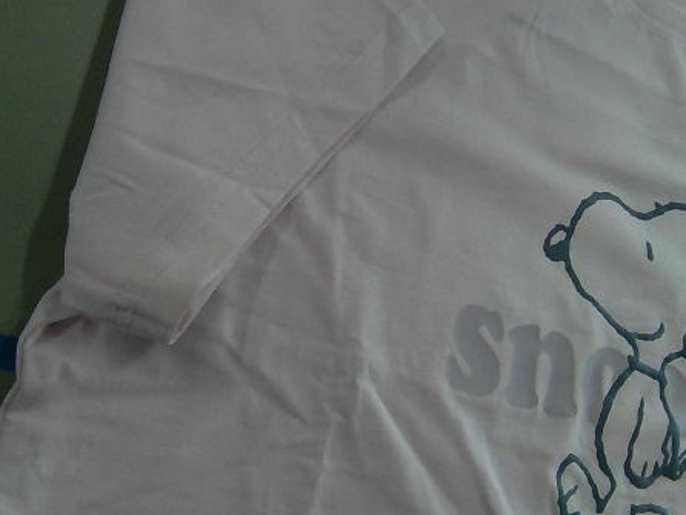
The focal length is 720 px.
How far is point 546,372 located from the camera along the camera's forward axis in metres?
0.296

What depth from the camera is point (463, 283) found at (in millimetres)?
283

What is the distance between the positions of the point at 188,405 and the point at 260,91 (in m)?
0.111

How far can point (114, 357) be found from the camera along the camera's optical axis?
0.709 ft

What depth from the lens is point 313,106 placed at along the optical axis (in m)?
0.261

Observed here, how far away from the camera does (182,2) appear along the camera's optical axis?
0.243m

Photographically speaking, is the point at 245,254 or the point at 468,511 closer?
the point at 245,254

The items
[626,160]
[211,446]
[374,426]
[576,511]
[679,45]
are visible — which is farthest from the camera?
[679,45]

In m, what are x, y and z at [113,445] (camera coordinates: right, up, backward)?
(-0.069, -0.056, -0.212)

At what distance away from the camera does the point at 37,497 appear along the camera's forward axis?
0.200 meters

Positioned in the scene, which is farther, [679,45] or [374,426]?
[679,45]

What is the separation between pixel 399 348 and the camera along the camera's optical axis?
26.4 cm

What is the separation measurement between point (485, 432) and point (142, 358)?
13.5 cm

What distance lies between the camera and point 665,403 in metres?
0.326

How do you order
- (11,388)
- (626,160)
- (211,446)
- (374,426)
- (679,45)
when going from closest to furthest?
1. (11,388)
2. (211,446)
3. (374,426)
4. (626,160)
5. (679,45)

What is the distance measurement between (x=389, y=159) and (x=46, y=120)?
12.3 cm

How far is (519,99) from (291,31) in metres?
0.107

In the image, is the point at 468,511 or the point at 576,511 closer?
the point at 468,511

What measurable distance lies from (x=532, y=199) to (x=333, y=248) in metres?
0.100

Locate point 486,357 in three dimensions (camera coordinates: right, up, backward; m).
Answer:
(0.056, -0.039, -0.283)

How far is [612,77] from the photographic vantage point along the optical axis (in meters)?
0.340

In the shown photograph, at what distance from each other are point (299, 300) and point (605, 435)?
152 millimetres

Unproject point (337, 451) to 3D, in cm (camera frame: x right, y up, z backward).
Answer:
(-0.2, -6.7, -24.7)
